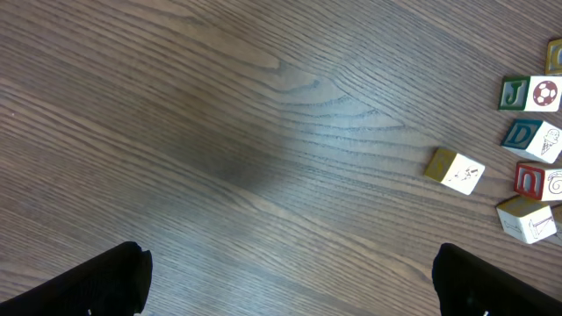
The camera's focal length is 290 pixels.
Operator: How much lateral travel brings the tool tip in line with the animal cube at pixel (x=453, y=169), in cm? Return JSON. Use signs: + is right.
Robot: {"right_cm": 15.2}
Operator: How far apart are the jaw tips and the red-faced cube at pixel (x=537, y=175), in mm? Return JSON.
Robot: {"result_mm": 295}
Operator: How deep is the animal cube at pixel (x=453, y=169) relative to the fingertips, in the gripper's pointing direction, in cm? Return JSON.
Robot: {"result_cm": 15.0}
